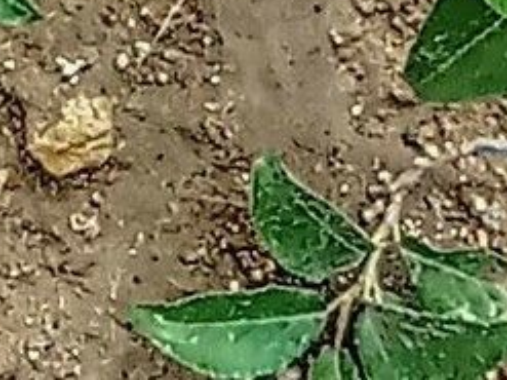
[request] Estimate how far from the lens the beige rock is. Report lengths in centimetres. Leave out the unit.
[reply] 49.2
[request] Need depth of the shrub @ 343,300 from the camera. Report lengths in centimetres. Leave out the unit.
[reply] 45.1
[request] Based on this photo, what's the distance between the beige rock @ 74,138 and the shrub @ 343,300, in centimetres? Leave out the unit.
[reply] 5.7
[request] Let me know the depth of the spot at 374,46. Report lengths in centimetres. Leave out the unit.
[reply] 49.6
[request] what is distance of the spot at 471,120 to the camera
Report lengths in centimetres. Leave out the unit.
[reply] 49.2
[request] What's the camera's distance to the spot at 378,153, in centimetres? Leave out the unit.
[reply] 49.2
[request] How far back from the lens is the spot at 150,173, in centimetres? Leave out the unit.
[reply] 49.4
